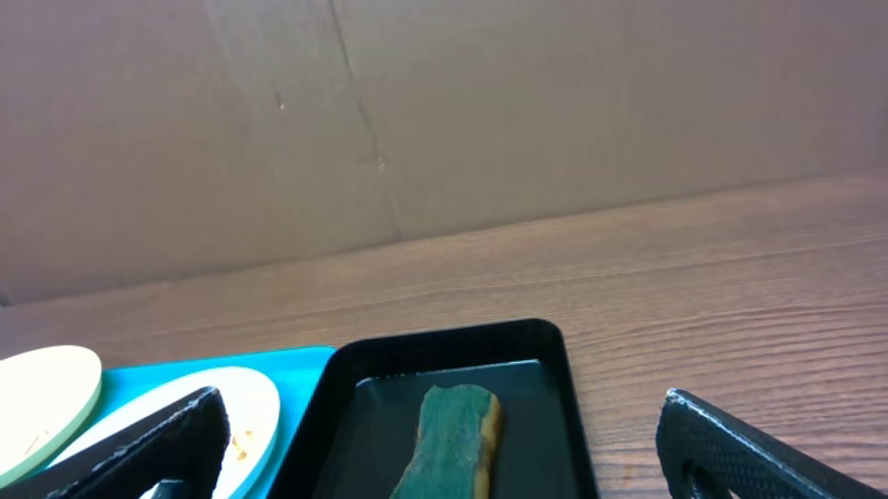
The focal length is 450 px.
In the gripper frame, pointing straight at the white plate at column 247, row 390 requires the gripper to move down.
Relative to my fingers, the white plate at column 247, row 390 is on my left.
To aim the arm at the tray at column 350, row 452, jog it 7 centimetres to the left and 20 centimetres down.
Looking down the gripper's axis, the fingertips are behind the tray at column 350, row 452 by 16 centimetres.
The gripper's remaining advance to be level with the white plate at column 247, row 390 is 23 centimetres.
